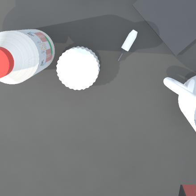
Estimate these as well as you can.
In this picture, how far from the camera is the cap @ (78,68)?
0.382 m
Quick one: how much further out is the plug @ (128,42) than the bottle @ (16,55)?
0.091 m
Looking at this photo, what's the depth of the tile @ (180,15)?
0.371 m
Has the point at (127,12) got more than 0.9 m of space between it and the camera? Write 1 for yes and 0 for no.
0
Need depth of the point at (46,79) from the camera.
0.414 m
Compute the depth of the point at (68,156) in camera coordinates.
0.442 m
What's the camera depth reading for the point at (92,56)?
0.376 m
